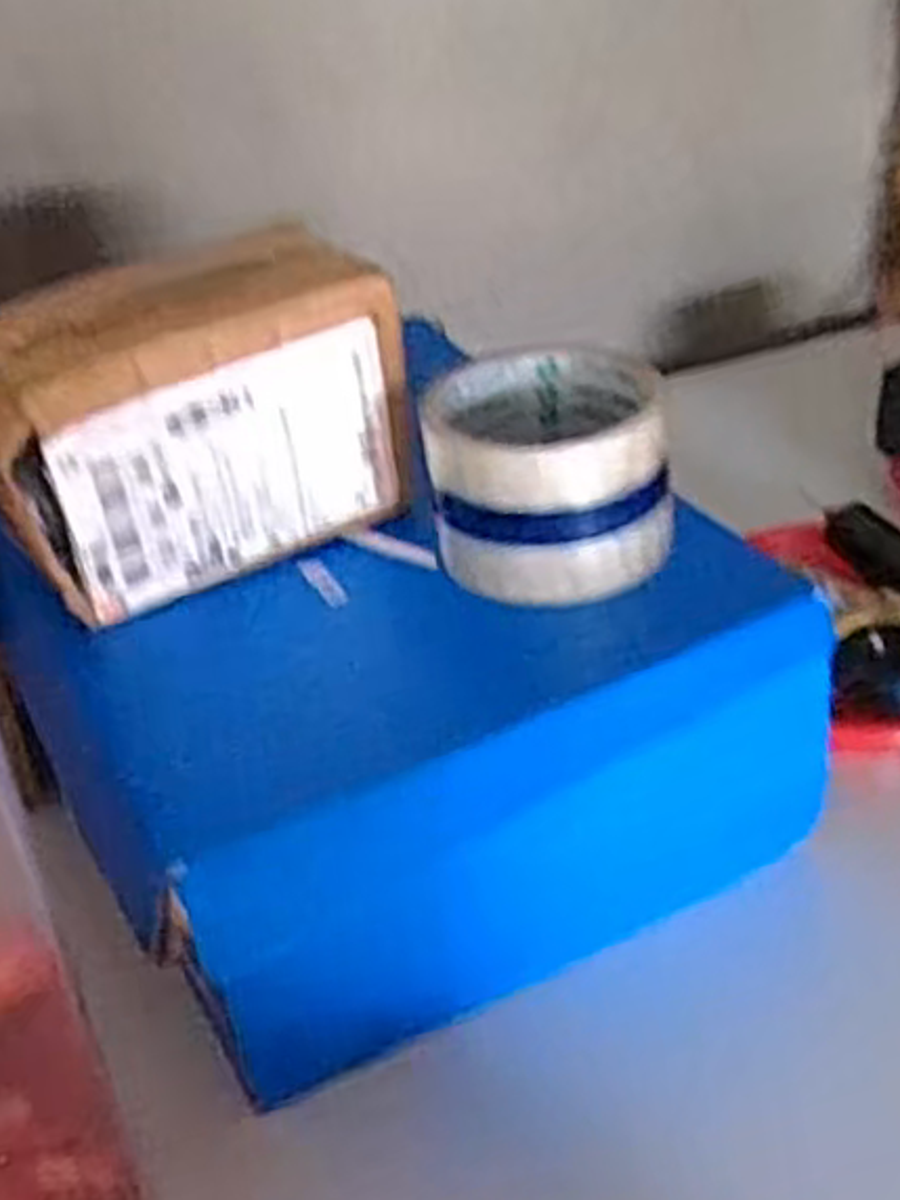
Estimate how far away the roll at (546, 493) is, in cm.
52.8
